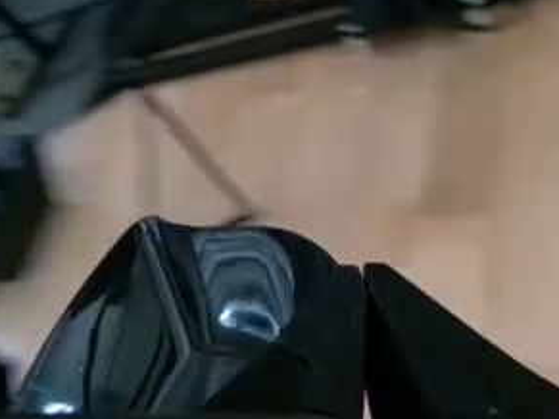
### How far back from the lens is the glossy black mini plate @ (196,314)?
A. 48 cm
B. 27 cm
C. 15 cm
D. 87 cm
C.

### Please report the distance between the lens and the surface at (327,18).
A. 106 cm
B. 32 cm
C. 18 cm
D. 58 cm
D.

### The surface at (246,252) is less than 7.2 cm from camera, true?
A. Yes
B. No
B.

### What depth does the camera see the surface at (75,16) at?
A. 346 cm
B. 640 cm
A.

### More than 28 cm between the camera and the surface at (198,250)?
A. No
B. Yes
A.

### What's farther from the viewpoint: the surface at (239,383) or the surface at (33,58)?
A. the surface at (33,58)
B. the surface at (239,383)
A.

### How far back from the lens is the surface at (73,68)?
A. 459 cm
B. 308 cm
B.

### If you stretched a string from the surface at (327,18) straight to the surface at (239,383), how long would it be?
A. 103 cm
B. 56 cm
B.

